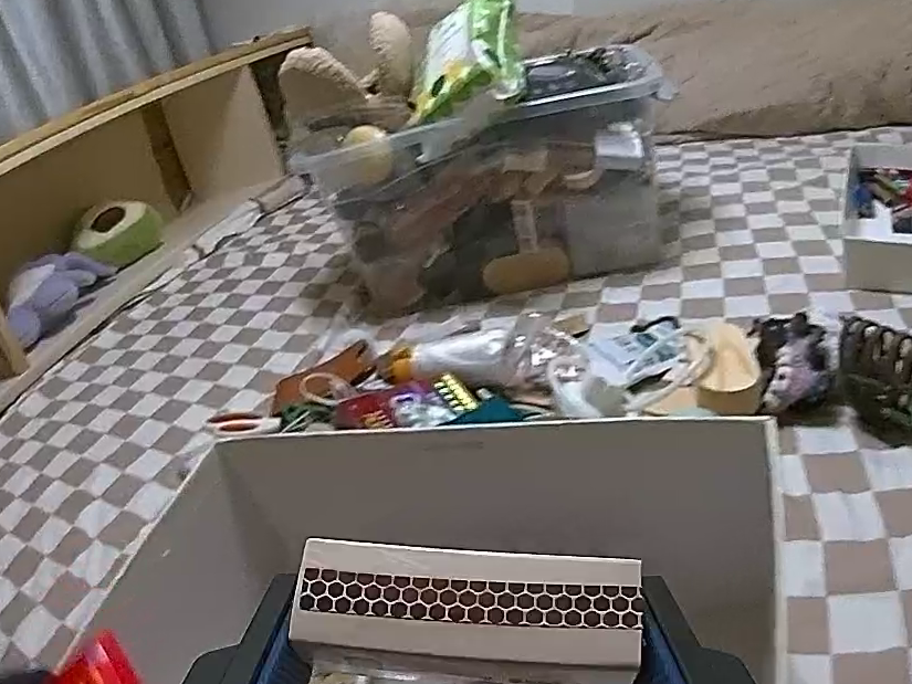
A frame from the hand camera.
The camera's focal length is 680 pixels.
Do you see a matchbox anywhere? (Y/N)
=> Y
